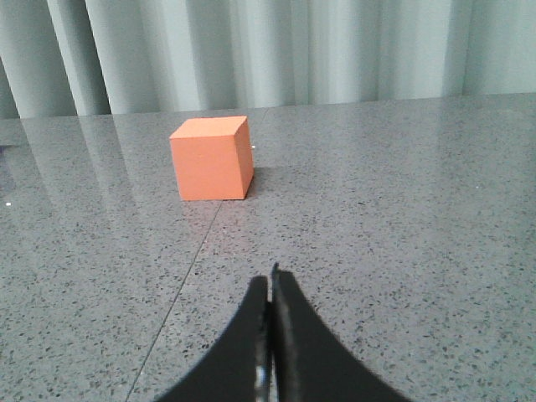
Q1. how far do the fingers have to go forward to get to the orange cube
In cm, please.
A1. 25.1

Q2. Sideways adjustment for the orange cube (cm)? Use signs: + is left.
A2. 5.2

